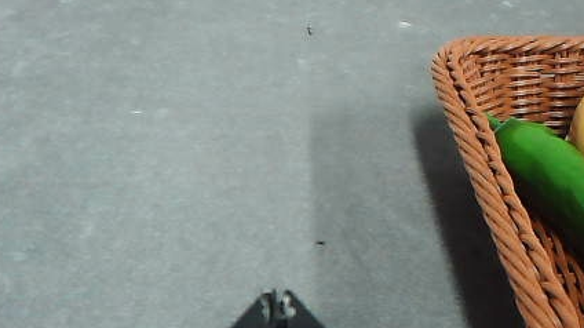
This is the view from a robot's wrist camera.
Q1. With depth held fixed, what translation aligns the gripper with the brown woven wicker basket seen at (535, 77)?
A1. Right: 13.6 centimetres / up: 0.9 centimetres

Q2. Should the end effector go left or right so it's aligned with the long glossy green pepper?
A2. Right

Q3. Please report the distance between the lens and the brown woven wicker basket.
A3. 33.2 centimetres

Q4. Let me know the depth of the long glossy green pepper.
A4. 27.6 centimetres

